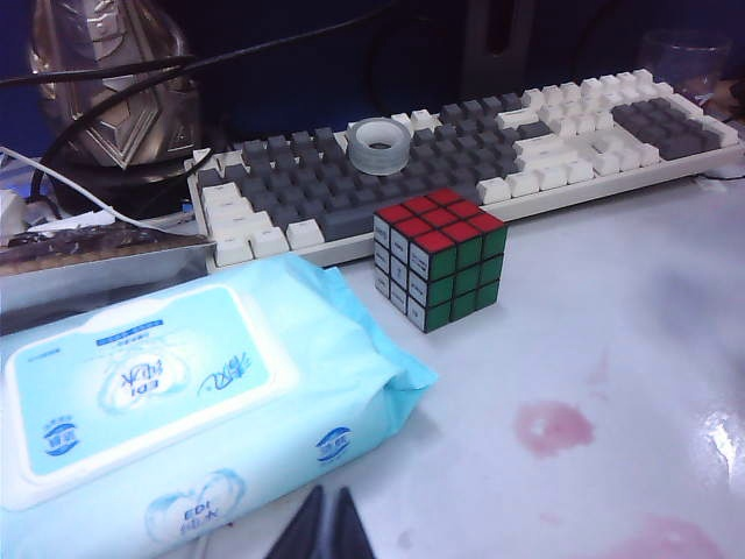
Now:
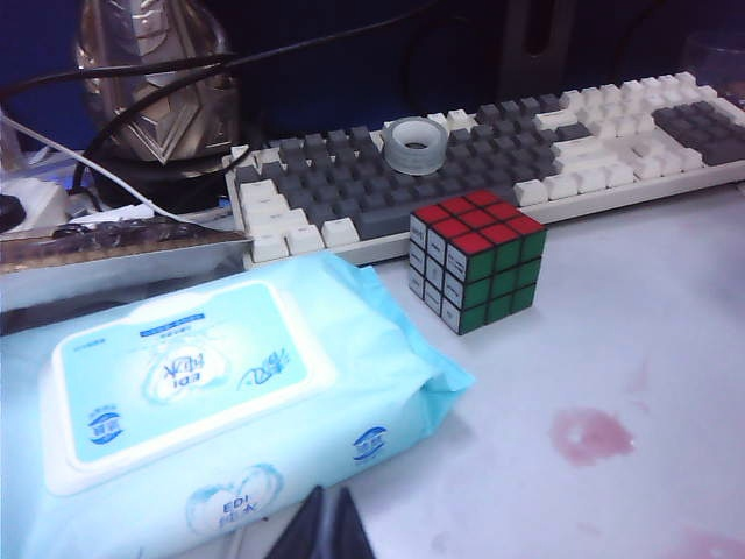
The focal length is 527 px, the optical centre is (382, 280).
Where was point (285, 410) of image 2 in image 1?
[246, 414]
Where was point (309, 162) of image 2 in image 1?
[272, 164]
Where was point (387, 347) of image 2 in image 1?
[349, 347]
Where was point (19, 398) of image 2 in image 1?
out of view
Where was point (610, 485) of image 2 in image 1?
[572, 475]
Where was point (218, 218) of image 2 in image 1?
[181, 223]
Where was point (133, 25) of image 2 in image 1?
[88, 28]
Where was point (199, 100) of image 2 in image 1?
[159, 104]
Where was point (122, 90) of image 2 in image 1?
[79, 95]
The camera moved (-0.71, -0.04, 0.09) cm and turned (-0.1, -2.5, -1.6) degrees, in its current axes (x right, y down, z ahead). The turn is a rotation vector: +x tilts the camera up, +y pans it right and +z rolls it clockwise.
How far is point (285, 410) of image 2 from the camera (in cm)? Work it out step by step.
Match in image 1: (246, 414)
Lens distortion: small
Corrected for the turn = (246, 414) rotated by (0.1, 2.5, 1.6) degrees = (267, 408)
Shift in x = 267 - 285 = -18 px
Pixels from centre = 267 - 382 = -115 px
Depth = (focal length · move right - pixels from centre · move ahead) / shift = (527 · (-0.71) - (-115) · 0.09) / (-18) = (-374.17 - (-10.35)) / (-18) = -363.82 / (-18) = 20.2 cm
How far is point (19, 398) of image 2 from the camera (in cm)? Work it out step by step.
Match in image 1: out of view, so can't triangulate
Depth ≈ 21.1 cm
